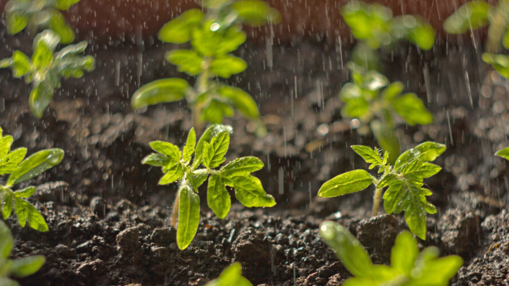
How wide is the rosette of leaves near x=199, y=174, for grasping purposes (centimetres)? Number only.
Answer:
6.0
From where this photo was taken, how far away is the rosette of leaves near x=199, y=174 (centimetres)? Number only.
Answer:
25.6
